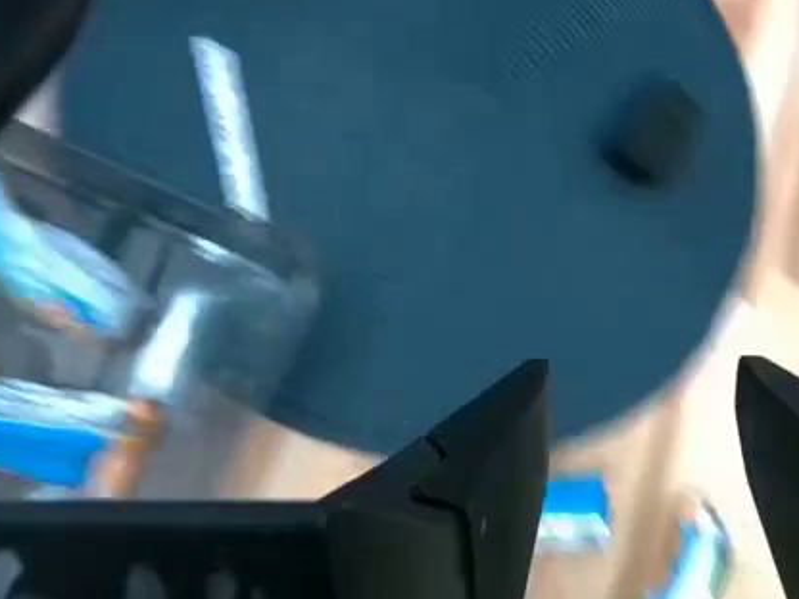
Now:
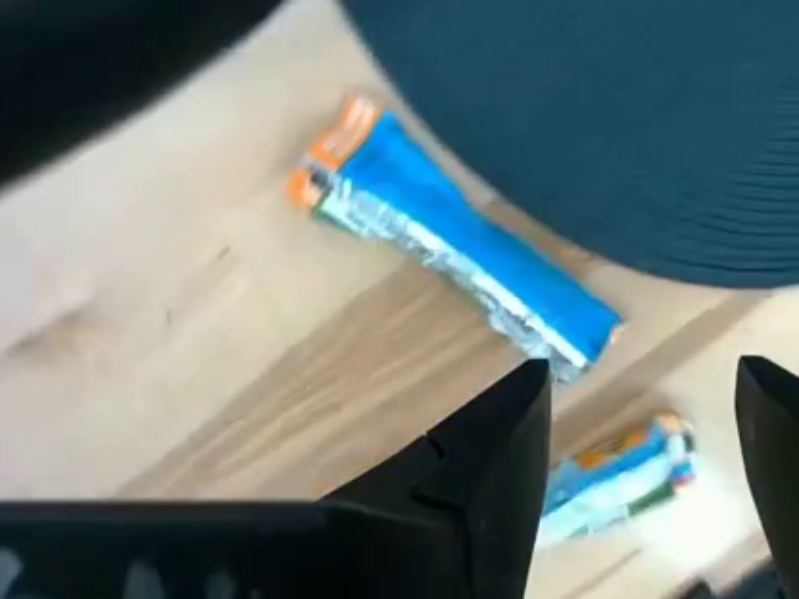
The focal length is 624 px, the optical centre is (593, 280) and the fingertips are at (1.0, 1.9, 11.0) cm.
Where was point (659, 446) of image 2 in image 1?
[693, 532]
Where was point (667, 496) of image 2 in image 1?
[726, 567]
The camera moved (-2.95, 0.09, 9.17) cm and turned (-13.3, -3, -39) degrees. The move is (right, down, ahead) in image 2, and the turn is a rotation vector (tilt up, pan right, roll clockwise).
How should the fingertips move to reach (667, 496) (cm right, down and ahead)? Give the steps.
Match in image 1: (726, 567)
Lens distortion: small
Without the rotation = (726, 567) rotated by (13.3, 3, 39) degrees = (596, 444)
Disparity in x = 596 - 667 = -71 px
Pixels from centre = 596 - 593 = 3 px
Depth = (focal length * move right - pixels from centre * move ahead) / disparity = (624 * (-2.95) - 3 * 9.17) / (-71) = (-1840.8 - 27.51) / (-71) = -1868.31 / (-71) = 26.3 cm
Right of the camera = (x - centre x) * depth / focal length = (667 - 593) * 26.3 / 624 = 3.1 cm
Down from the camera = (y - centre y) * depth / focal length = (496 - 280) * 26.3 / 624 = 9.1 cm
From the fingertips = (right, down, depth) - fingertips = (3.1, 9.1, 26.3) - (1.0, 1.9, 11.0) = (2.1, 7.2, 15.3) cm
Between the fingers? no
